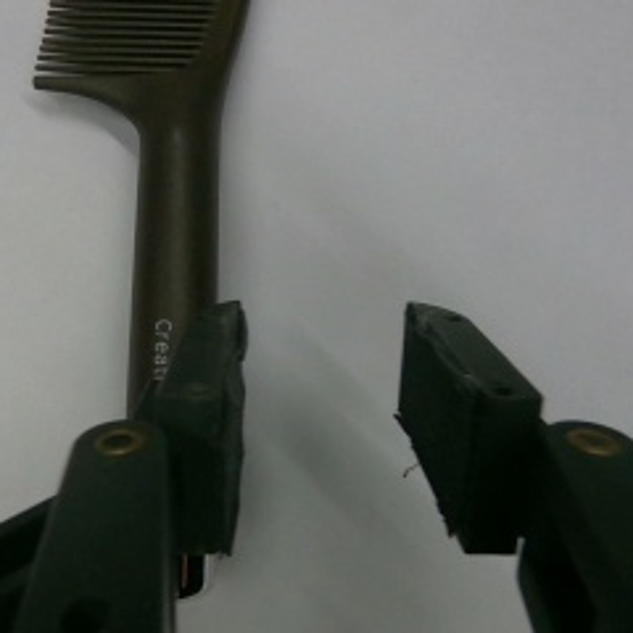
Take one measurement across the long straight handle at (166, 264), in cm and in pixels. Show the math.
Real size ≈ 1.8 cm
Opposite edges: (136, 263), (218, 267)
Apparent size = √((218 − 136)² + (267 − 263)²) = 82 px
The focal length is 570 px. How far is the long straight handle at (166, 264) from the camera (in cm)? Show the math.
Depth = focal length × real size / apparent size = 570 × 1.8 / 82 = 12.5 cm
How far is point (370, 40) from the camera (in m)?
0.159
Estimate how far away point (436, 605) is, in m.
0.133
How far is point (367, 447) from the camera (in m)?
0.138
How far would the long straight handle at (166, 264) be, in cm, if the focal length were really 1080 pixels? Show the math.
Depth = focal length × real size / apparent size = 1080 × 1.8 / 82 = 23.7 cm
